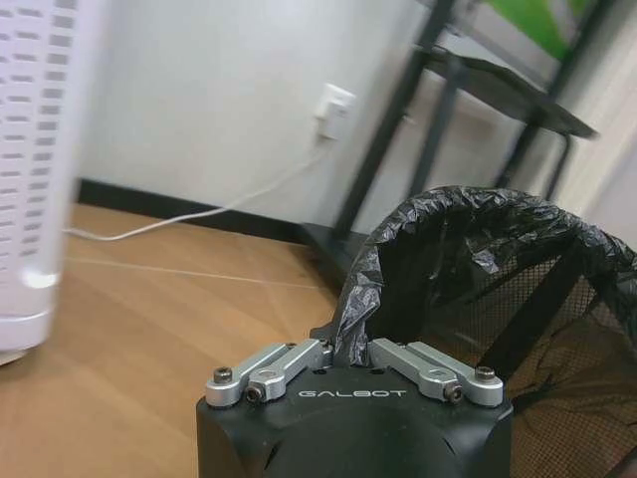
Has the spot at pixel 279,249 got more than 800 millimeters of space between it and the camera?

Yes

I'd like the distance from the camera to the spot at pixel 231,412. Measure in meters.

Around 0.136 meters.

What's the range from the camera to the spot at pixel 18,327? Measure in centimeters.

Maybe 39.3 centimeters.

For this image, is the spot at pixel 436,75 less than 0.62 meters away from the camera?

No

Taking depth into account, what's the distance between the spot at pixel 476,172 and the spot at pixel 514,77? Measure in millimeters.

About 555 millimeters, straight-line.

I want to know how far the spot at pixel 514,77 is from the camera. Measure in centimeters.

Maybe 78.9 centimeters.

